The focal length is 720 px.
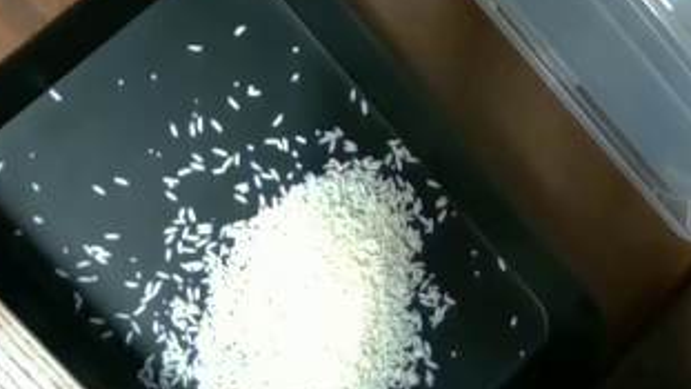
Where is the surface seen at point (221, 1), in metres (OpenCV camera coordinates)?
(-0.058, -0.090, 0.336)

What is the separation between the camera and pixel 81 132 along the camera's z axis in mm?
324

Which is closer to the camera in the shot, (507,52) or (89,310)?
(89,310)

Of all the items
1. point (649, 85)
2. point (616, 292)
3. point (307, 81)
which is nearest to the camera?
point (649, 85)

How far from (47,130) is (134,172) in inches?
1.69

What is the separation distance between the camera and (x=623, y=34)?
300 millimetres

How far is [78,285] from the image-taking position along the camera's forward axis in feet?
1.06

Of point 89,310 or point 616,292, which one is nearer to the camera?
point 89,310

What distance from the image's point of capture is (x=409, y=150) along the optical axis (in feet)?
1.15

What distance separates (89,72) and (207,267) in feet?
0.34

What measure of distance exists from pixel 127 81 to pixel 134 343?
12.0 centimetres

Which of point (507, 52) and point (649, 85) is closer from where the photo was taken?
point (649, 85)

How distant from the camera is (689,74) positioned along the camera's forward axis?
27.8 cm

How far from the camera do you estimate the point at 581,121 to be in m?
0.37

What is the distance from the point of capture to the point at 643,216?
37.5 cm

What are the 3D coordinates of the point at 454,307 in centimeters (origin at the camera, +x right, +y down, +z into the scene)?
(5.3, 5.5, 35.4)

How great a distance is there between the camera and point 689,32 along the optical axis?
0.38m

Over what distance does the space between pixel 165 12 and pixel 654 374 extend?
302mm

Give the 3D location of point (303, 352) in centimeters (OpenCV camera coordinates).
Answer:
(-2.0, 7.4, 34.1)

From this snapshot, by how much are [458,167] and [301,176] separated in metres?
0.08

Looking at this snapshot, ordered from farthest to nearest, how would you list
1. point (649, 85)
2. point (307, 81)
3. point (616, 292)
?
point (616, 292) → point (307, 81) → point (649, 85)

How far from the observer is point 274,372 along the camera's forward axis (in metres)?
0.34

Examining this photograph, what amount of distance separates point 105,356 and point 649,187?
0.28 m
